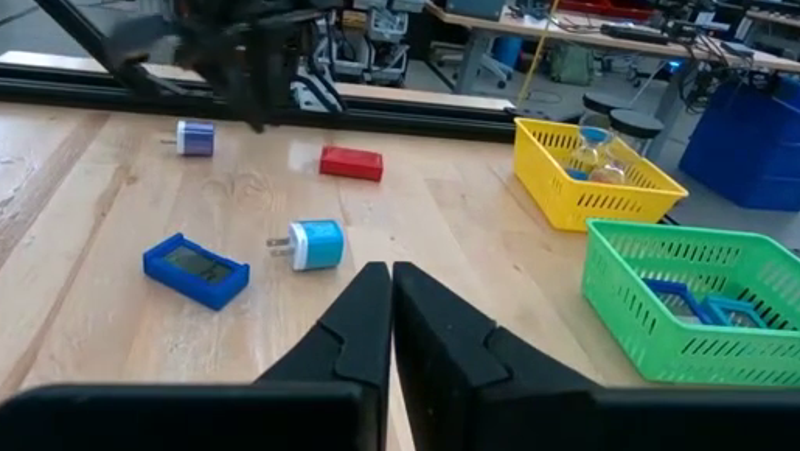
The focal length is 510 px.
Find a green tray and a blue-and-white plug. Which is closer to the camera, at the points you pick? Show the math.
Green tray: pixel (732, 263), depth ≈ 38.5 cm
Blue-and-white plug: pixel (314, 241), depth ≈ 34.9 cm
Depths: 34.9 < 38.5
Answer: blue-and-white plug
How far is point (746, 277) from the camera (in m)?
0.382
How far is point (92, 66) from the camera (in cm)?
61.8
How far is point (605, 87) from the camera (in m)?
3.771
